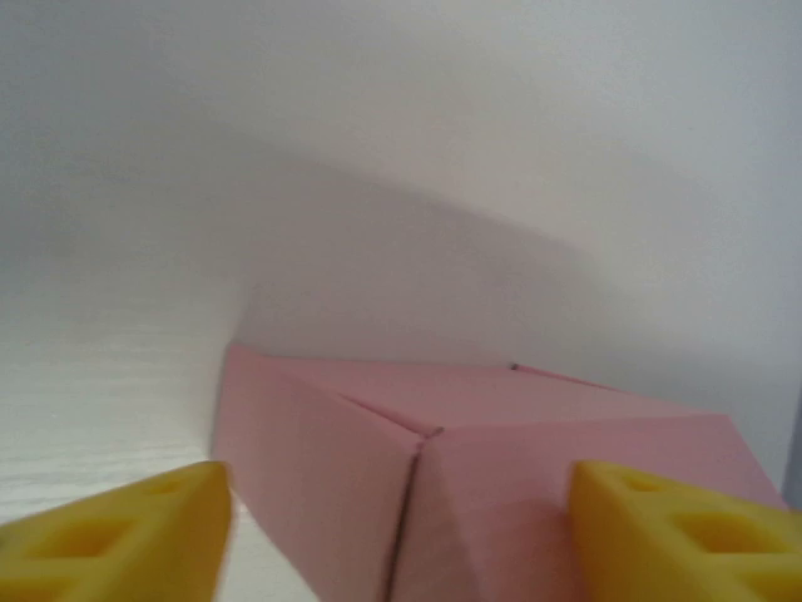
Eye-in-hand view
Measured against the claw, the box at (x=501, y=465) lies right.
